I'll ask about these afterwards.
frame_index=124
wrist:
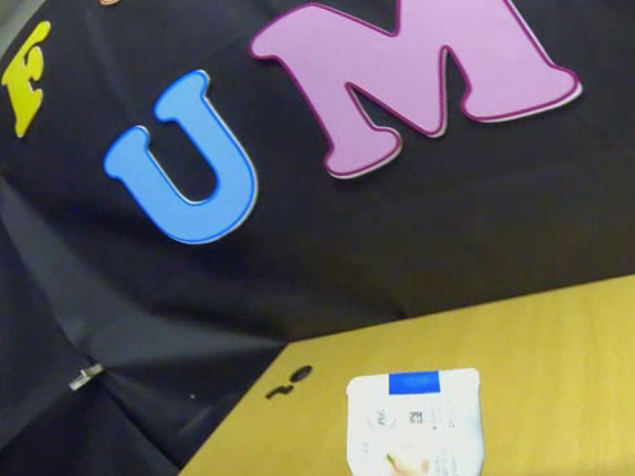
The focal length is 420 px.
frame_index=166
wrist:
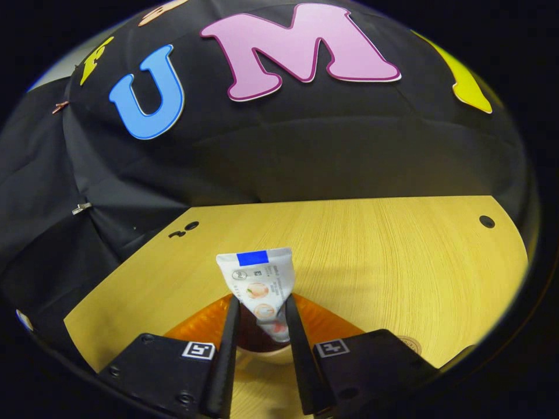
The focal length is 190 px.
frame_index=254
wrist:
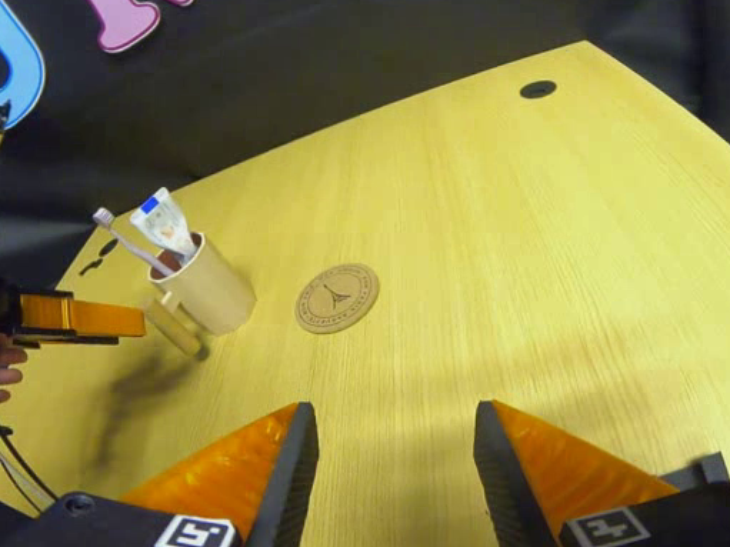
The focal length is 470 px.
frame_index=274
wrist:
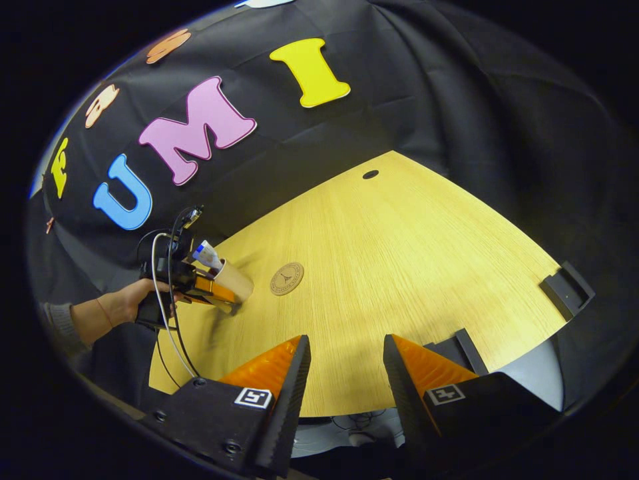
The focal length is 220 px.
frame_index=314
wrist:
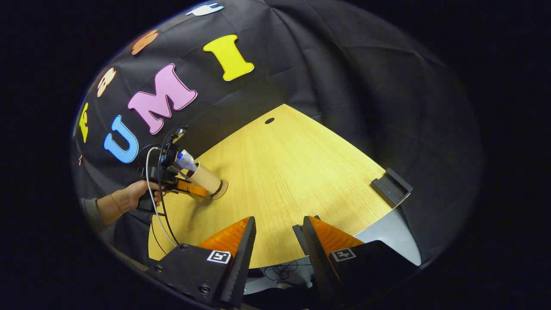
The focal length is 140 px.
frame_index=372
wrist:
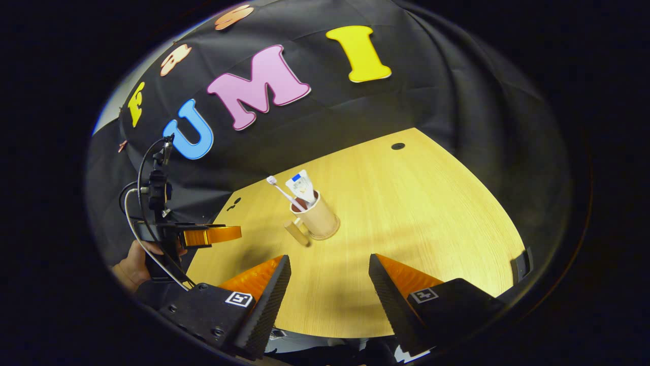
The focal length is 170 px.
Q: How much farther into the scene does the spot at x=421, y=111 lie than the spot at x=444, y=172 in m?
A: 0.213 m
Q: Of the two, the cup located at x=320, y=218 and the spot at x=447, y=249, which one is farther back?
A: the cup located at x=320, y=218
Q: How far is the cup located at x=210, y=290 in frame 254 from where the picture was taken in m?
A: 0.446 m
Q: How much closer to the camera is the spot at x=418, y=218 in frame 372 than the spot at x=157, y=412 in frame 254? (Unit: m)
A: 0.160 m
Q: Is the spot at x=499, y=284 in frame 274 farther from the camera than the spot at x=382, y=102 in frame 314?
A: no
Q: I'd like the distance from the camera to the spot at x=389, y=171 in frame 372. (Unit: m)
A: 0.448 m
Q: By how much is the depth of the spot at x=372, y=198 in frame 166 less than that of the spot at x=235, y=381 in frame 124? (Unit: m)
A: 0.478 m
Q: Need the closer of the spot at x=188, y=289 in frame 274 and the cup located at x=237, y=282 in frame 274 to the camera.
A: the spot at x=188, y=289 in frame 274
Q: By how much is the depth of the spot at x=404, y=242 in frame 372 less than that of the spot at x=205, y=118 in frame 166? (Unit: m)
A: 0.137 m
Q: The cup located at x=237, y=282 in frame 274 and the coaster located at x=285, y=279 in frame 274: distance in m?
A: 0.122 m
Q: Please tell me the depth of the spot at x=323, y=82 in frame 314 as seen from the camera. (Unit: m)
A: 0.534 m
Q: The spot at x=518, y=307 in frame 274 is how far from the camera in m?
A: 0.144 m
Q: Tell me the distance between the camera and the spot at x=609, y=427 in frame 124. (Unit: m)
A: 0.282 m
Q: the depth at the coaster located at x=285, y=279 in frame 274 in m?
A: 0.436 m
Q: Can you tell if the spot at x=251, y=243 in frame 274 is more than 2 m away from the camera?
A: no
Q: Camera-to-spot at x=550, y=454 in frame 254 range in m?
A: 0.109 m
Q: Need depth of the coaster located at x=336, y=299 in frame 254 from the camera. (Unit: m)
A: 0.432 m
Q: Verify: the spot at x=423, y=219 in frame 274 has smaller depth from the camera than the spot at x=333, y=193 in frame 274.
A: yes
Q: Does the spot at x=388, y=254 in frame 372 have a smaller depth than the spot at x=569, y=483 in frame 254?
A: no
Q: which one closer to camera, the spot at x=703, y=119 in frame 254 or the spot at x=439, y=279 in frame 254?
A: the spot at x=439, y=279 in frame 254
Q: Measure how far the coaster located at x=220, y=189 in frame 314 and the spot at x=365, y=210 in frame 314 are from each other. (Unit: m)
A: 0.397 m
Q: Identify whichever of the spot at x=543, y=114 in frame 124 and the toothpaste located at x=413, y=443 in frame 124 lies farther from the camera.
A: the spot at x=543, y=114 in frame 124
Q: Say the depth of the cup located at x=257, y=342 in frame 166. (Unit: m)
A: 0.120 m
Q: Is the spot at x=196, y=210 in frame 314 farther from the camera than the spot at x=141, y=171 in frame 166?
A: no
